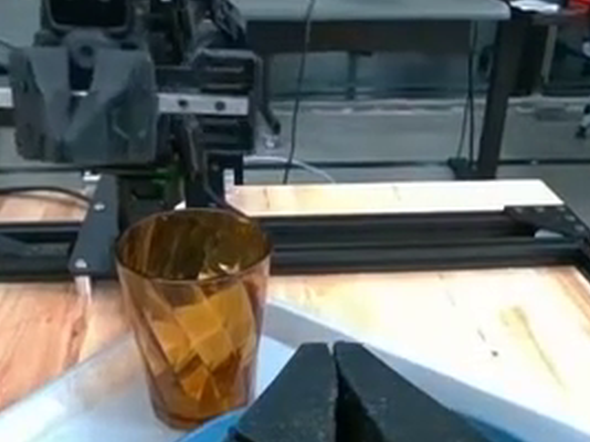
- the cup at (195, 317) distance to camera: 38 cm
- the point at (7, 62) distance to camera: 39 cm
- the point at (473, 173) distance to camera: 272 cm
